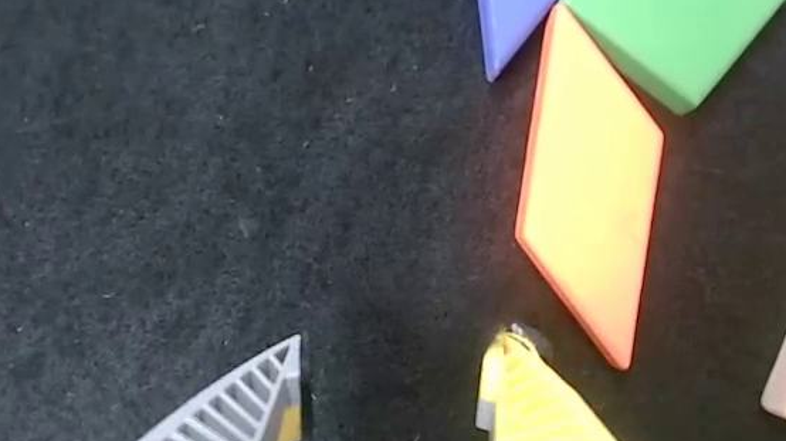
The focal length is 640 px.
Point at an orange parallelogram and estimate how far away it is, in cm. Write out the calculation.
Position in the image: (593, 149)
Edge pixels: (524, 176), (655, 195)
Apparent size = √((655 - 524)² + (195 - 176)²) = 132 px
Actual size ≈ 2.7 cm
Depth = focal length · actual size / apparent size = 640 · 2.7 / 132 = 13.1 cm
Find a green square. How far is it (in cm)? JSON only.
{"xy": [673, 0], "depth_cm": 12.9}
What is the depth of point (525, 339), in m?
0.131
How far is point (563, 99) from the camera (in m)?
0.129
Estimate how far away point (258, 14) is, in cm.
14.0
